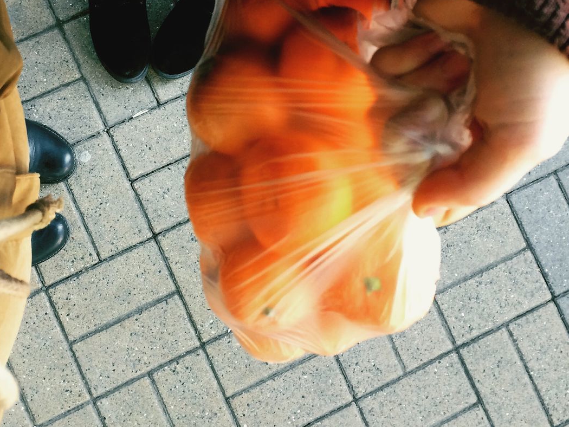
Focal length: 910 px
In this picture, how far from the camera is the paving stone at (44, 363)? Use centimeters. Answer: 152 centimeters
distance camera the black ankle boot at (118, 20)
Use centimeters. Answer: 156 centimeters
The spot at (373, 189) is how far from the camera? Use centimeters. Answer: 103 centimeters
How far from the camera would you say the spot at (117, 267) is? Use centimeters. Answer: 155 centimeters
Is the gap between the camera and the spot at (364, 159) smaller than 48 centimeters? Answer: nope
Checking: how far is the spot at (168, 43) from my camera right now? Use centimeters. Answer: 159 centimeters
